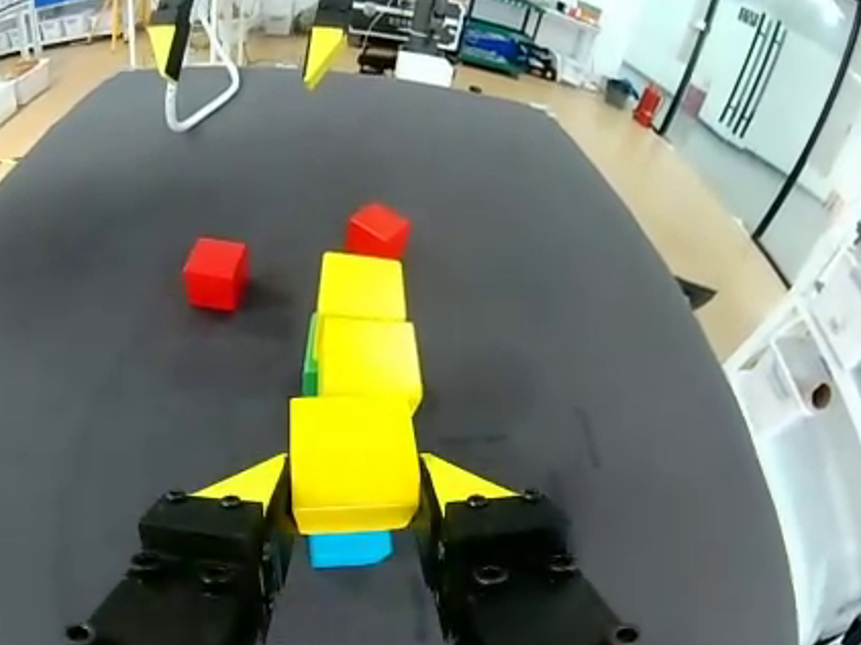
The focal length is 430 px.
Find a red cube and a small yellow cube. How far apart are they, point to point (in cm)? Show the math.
Red cube: at (219, 262), depth ~ 23.2 cm
Small yellow cube: at (360, 286), depth ~ 14.9 cm
Offset across the image ~ 8.3 cm
Depth offset = 23.2 - 14.9 = 8.3 cm
Distance = sqrt(offset across the image**2 + depth offset**2) = sqrt(8.3**2 + 8.3**2) = 11.7 cm
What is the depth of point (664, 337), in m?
0.283
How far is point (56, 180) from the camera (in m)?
0.306
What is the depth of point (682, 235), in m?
1.900
